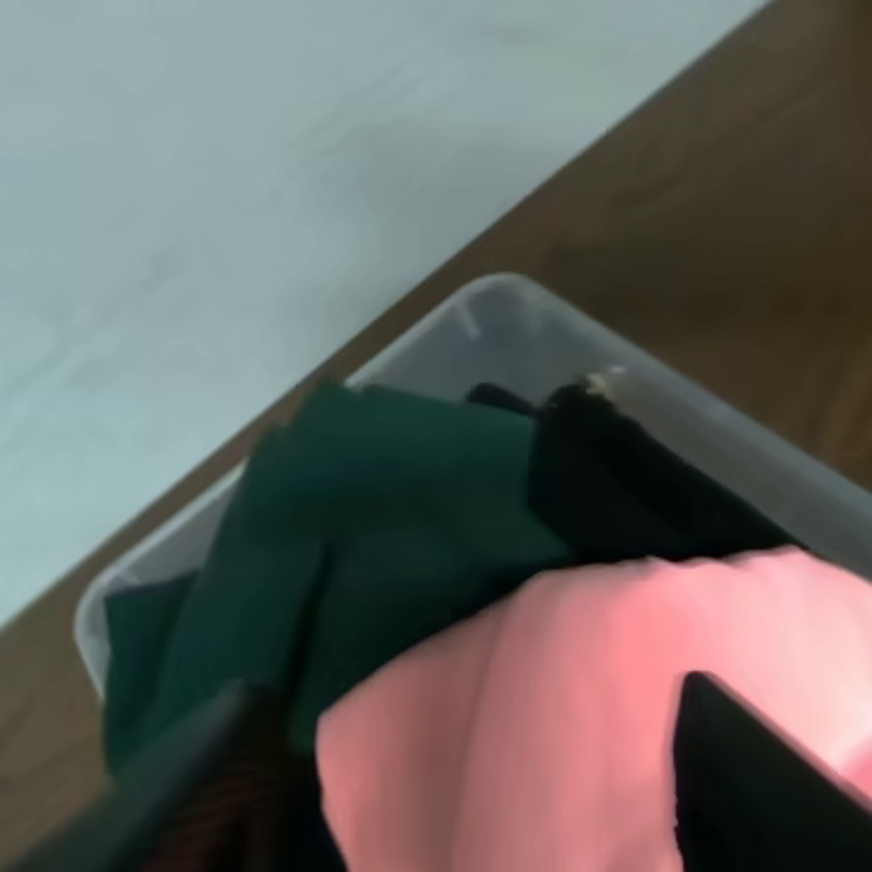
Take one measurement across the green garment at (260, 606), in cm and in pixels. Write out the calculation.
True size ≈ 19.9 cm
Edge pixels: (106, 719), (522, 417)
Size in the image = √((522 − 106)² + (719 − 417)²) = 514 px
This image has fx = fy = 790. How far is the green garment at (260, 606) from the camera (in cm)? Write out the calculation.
Distance = focal length × true size ÷ size in the image = 790 × 19.9 ÷ 514 = 30.6 cm
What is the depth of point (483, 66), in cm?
57.8
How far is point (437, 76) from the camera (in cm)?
55.8
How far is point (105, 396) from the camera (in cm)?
52.7
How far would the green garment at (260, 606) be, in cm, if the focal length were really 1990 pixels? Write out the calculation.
Distance = focal length × true size ÷ size in the image = 1990 × 19.9 ÷ 514 = 77.0 cm
